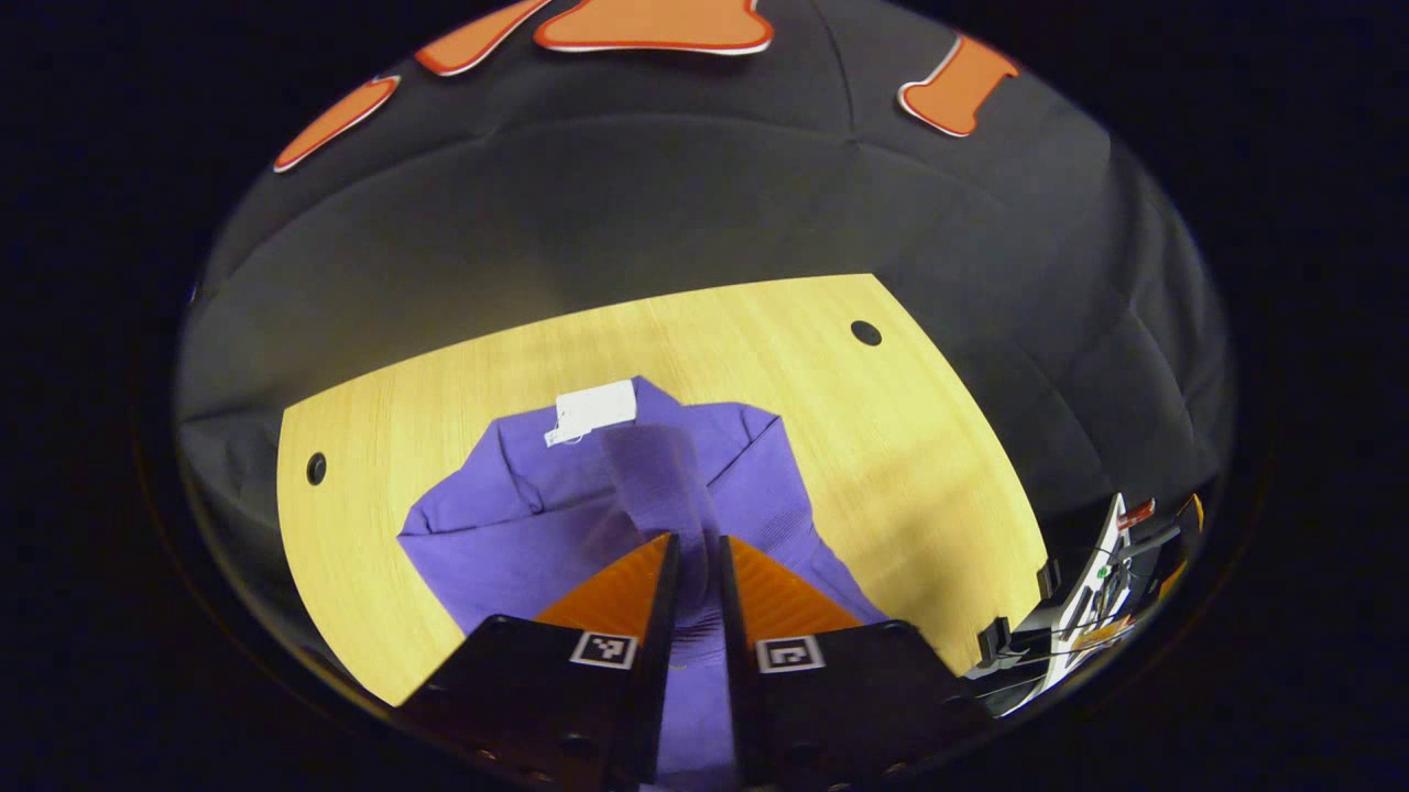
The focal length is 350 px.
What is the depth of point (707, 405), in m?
0.415
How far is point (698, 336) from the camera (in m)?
0.481
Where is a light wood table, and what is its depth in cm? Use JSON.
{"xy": [880, 440], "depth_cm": 41.7}
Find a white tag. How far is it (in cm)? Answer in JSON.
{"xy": [594, 409], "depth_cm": 39.6}
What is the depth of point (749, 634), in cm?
7.5
